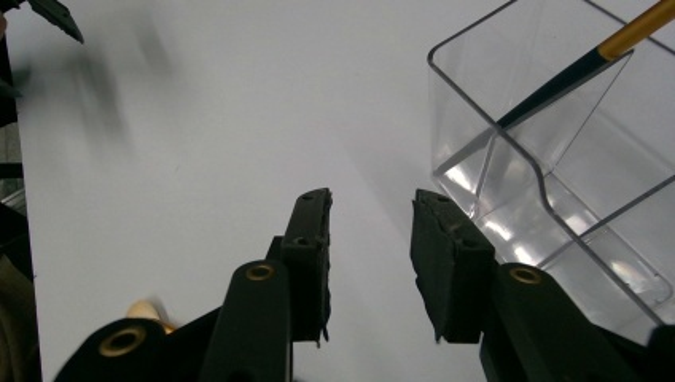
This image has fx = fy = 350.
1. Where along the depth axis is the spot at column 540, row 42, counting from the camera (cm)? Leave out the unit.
15.7
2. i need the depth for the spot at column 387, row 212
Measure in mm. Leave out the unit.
217
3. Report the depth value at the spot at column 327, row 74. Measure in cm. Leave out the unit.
28.1
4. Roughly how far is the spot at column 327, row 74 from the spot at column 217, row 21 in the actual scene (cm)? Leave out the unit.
15.7
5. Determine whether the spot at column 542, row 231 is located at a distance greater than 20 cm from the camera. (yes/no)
no
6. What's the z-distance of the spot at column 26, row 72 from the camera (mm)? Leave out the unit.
399
